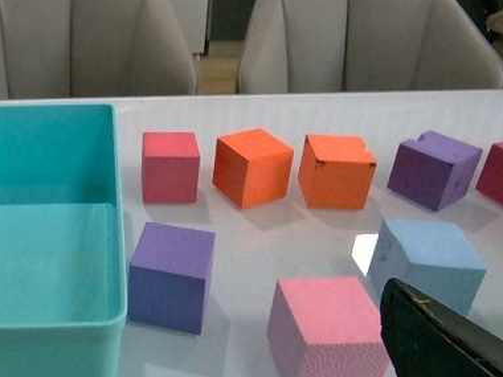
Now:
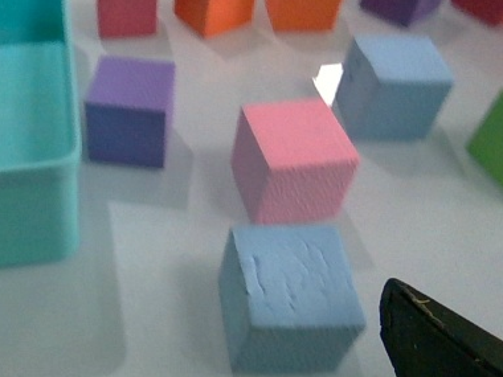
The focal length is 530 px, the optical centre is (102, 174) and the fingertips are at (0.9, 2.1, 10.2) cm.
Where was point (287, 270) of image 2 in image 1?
out of view
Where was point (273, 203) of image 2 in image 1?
out of view
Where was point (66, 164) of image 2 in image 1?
[111, 326]
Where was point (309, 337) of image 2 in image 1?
out of view
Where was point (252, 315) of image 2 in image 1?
out of view
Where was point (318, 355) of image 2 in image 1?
out of view
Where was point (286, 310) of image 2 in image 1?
out of view
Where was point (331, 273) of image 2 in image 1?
out of view
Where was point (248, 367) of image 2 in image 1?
out of view
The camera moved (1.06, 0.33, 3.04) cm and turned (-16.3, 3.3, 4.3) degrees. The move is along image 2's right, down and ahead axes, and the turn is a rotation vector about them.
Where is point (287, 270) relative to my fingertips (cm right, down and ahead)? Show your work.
Match in image 1: out of view, so can't triangulate
Depth ≈ 27.2 cm
Right of the camera = (x − centre x) × depth / focal length = (287 − 102) × 27.2 / 530 = 9.5 cm
Down from the camera = (y − centre y) × depth / focal length = (270 − 174) × 27.2 / 530 = 4.9 cm
Offset = (right, down, depth) − fingertips = (9.5, 4.9, 27.2) − (0.9, 2.1, 10.2) = (8.6, 2.8, 17.0) cm
Between the fingers? no
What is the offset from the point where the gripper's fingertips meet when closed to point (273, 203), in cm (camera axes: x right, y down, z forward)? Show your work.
Match in image 1: out of view, so can't triangulate
Depth ≈ 34.5 cm
Right of the camera = (x − centre x) × depth / focal length = (273 − 102) × 34.5 / 530 = 11.1 cm
Down from the camera = (y − centre y) × depth / focal length = (203 − 174) × 34.5 / 530 = 1.9 cm
Offset = (right, down, depth) − fingertips = (11.1, 1.9, 34.5) − (0.9, 2.1, 10.2) = (10.2, -0.2, 24.3) cm
Between the fingers? no
